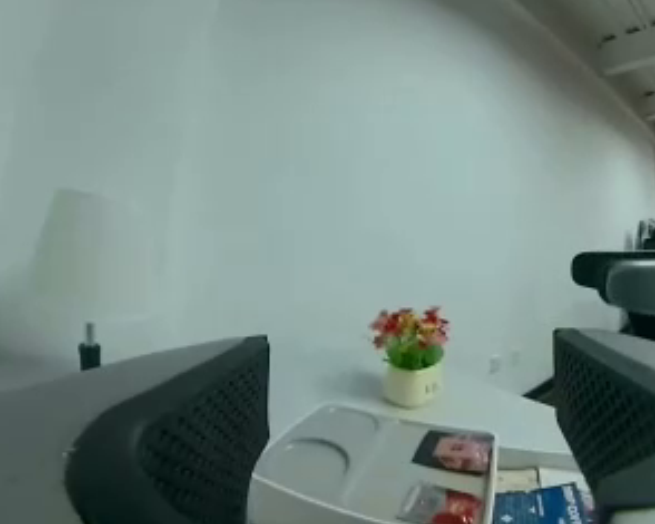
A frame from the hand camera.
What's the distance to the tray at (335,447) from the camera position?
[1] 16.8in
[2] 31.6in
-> 1
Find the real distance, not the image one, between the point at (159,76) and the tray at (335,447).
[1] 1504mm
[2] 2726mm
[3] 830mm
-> 3
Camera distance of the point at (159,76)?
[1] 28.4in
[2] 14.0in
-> 1
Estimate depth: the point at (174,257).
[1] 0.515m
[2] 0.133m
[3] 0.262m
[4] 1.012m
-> 4
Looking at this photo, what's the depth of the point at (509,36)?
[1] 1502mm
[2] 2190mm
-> 1
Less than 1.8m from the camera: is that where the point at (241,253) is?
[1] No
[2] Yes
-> 2
